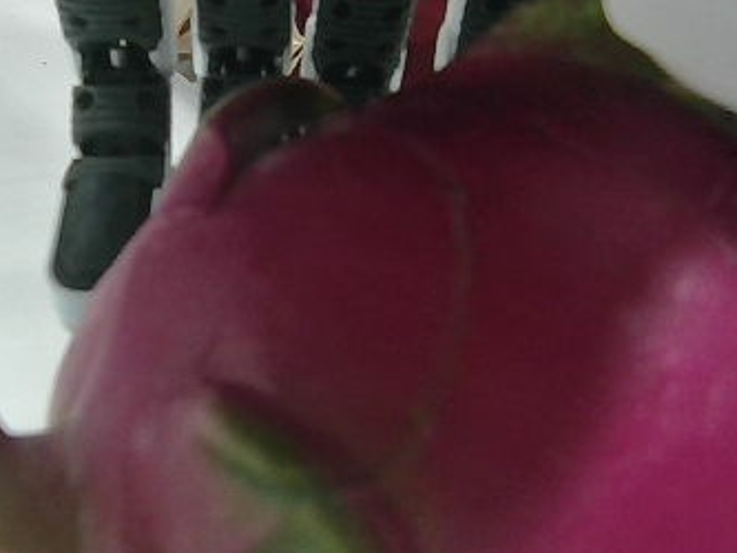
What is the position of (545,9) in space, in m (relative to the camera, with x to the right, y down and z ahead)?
(0.019, -0.029, 0.112)

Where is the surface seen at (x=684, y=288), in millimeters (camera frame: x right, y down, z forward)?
(28, 1, 95)

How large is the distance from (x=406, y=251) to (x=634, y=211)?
0.069ft

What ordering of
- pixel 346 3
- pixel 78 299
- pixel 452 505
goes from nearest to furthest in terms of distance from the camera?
1. pixel 452 505
2. pixel 78 299
3. pixel 346 3

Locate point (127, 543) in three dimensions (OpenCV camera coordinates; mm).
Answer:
(-23, 25, 95)

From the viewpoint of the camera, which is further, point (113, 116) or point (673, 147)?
point (113, 116)

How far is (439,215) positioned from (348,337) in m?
0.014

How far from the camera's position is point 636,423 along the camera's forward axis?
0.092 metres

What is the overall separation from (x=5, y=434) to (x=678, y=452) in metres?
0.072

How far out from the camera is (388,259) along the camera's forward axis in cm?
9.6

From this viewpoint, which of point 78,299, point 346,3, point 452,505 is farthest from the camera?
point 346,3

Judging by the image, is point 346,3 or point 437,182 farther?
point 346,3

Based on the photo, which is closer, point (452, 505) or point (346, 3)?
point (452, 505)

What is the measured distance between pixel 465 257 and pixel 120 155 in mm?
82

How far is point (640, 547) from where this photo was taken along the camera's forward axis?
93 millimetres

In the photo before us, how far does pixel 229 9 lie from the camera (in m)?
0.163

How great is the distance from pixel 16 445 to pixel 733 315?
0.070 m

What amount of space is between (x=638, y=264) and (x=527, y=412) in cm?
1.7

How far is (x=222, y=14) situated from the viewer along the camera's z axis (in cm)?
16.5

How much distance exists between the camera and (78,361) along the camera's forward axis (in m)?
0.109

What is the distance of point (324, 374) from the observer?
0.094m

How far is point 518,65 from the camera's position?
0.359ft

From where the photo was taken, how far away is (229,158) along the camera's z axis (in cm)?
10.9
